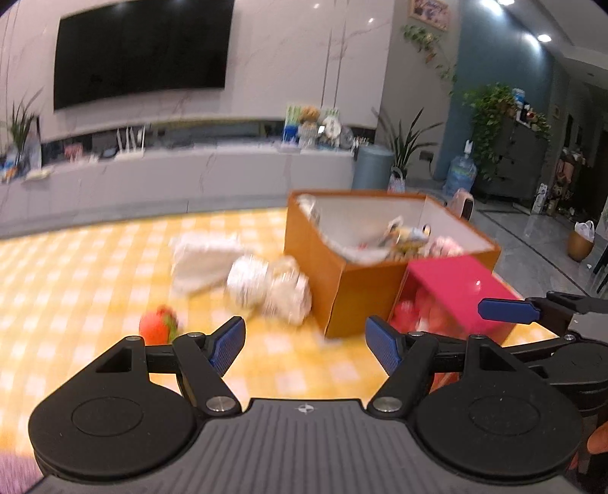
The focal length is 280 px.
Input: Find the red strawberry toy. Give the pixel, then the depth in millimeters. It may not be in the frame, in which case answer NOT_FOUND.
Output: (158, 327), 281 millimeters
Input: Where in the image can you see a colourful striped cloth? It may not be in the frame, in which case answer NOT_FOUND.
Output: NOT_FOUND
Input: Find a folded white cloth. Give the pixel, then the depth in millimeters. It may not be in the frame, in which case answer NOT_FOUND.
Output: (201, 258), 362 millimeters
Input: Give the pixel coordinates of the yellow checked cloth. It may not be in the frame, in which case answer NOT_FOUND.
Output: (76, 274)
